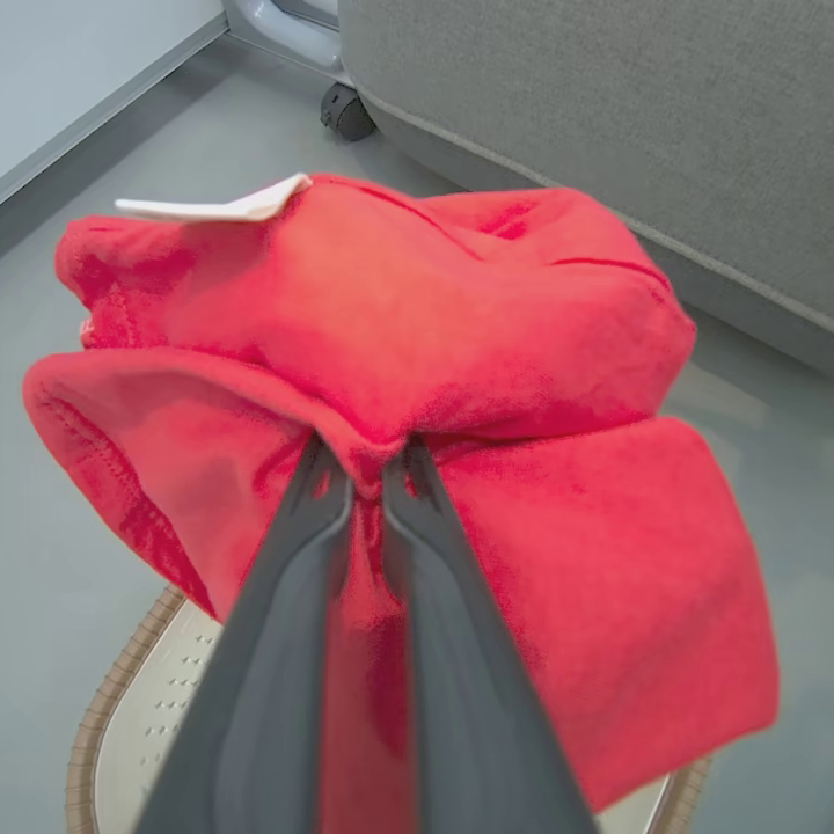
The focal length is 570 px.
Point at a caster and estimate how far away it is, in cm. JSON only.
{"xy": [345, 111], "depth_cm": 59.8}
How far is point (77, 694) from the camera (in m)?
0.41
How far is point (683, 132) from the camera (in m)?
0.33
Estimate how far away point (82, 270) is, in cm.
12.8
